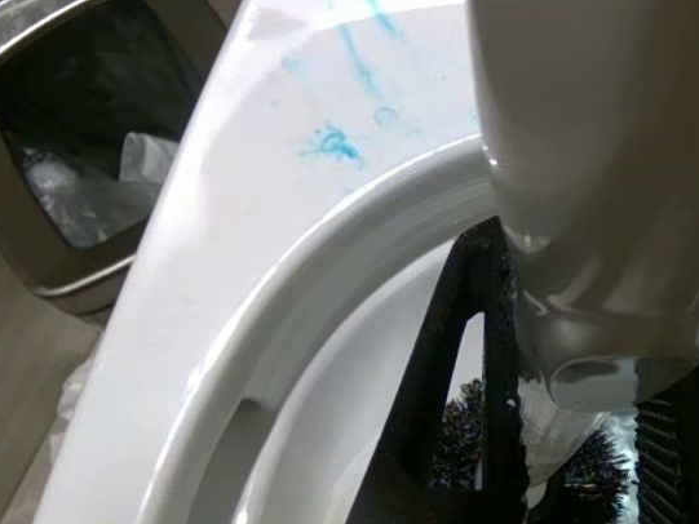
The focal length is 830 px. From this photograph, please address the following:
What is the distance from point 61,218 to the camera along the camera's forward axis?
516mm

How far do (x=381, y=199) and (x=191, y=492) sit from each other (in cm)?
12.5

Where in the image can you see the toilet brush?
(697,81)

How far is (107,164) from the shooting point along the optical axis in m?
0.631

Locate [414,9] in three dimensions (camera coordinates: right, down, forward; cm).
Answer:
(2.7, -9.9, 32.9)

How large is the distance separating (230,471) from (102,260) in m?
0.188

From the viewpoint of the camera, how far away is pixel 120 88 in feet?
1.985

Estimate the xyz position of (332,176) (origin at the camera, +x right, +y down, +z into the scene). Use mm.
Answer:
(-5, -32, 311)

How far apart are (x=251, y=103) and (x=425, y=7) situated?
7.8 centimetres

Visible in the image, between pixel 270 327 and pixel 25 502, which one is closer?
pixel 270 327

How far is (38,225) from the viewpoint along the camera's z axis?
497 mm

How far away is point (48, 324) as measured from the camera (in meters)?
0.747

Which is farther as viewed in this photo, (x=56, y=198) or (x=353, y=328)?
(x=56, y=198)

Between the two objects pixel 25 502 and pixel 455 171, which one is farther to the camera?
pixel 25 502

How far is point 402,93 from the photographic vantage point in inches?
12.45

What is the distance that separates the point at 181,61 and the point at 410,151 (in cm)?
28.8

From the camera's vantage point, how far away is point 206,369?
0.297m

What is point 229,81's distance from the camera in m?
0.339
